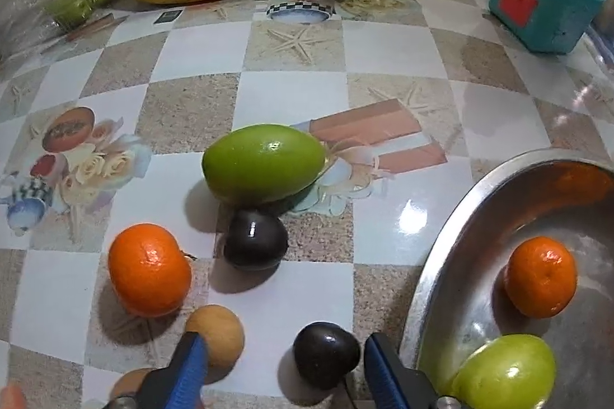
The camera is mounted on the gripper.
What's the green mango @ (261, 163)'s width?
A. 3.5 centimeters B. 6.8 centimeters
A. 3.5 centimeters
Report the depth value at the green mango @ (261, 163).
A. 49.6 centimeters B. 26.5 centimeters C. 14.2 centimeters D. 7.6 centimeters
C. 14.2 centimeters
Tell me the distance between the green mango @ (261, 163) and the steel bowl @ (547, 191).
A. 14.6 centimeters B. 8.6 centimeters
A. 14.6 centimeters
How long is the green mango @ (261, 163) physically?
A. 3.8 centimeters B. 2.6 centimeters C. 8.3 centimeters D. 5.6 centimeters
D. 5.6 centimeters
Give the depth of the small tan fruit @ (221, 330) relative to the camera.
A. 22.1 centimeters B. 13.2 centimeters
B. 13.2 centimeters
